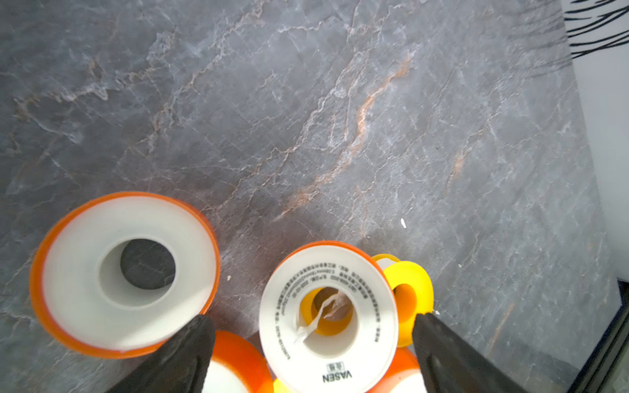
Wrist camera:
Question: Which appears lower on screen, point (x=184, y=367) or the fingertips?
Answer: point (x=184, y=367)

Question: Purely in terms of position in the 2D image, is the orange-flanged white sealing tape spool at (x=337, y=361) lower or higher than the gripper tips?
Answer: lower

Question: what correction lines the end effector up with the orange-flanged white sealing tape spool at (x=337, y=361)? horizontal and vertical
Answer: right: 0.5 inches; down: 0.8 inches

